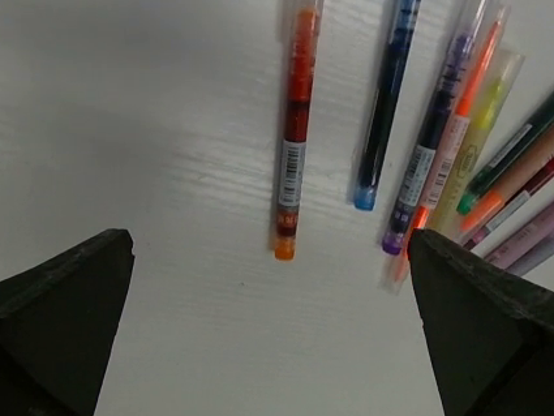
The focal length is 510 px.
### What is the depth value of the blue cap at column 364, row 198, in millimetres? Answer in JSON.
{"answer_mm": 242}

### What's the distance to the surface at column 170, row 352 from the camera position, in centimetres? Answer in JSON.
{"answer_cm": 24.9}

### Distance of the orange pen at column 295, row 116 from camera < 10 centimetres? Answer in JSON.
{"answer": false}

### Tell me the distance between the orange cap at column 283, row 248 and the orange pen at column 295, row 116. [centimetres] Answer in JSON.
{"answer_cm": 6.3}

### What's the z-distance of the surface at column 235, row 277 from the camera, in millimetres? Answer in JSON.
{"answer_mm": 243}

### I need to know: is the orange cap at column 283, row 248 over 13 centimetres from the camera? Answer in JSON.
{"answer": true}

